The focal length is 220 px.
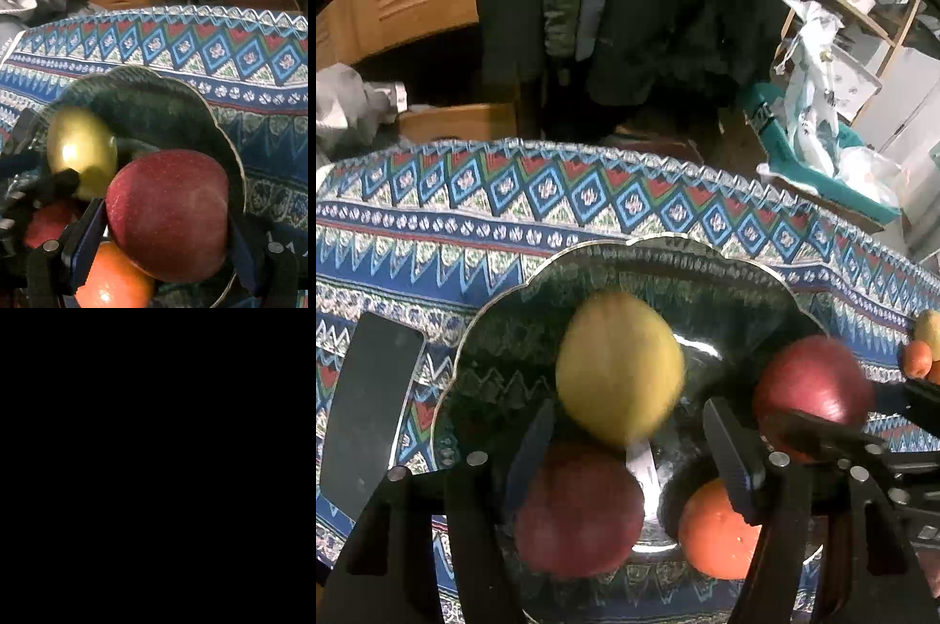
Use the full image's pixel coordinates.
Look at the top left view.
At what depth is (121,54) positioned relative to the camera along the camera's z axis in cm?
24.6

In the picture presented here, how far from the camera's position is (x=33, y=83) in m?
0.32

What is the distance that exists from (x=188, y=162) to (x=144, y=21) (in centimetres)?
20.9

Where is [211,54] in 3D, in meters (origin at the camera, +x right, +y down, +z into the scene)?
(0.056, -0.098, 0.195)

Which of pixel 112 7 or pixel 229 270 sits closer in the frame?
pixel 229 270

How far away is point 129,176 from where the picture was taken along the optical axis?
104 mm

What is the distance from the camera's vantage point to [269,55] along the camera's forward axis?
6.58 inches

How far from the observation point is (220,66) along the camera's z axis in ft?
0.62

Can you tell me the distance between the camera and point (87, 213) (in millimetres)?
101

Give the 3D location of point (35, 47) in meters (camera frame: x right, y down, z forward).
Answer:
(-0.219, -0.191, 0.324)

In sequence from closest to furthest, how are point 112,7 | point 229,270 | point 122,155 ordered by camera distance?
point 229,270, point 122,155, point 112,7

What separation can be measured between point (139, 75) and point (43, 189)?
0.12 metres

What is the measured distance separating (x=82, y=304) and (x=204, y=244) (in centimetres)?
10.7

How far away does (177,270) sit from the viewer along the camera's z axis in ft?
0.31

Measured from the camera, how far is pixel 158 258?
0.313 ft

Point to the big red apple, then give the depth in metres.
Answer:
[168, 214], 0.093 metres

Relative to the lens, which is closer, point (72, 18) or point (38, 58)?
point (72, 18)

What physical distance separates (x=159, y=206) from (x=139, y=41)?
20.9cm

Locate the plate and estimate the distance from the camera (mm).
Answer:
[229,146], 123 mm
